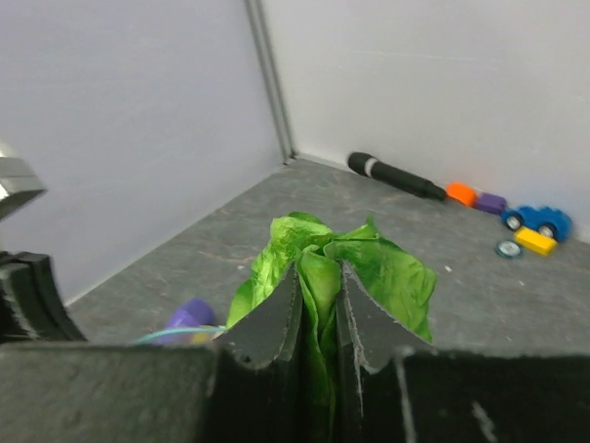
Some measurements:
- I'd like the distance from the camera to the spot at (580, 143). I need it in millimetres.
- It's about 545 millimetres away.
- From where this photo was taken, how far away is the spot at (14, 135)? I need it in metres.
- Depth: 0.657 metres.
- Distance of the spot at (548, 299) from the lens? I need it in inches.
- Roughly 20.2 inches.
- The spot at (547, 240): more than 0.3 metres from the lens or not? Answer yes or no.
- yes
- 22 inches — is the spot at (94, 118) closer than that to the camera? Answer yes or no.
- no
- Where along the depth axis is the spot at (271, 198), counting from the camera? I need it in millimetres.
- Its depth is about 848 millimetres.
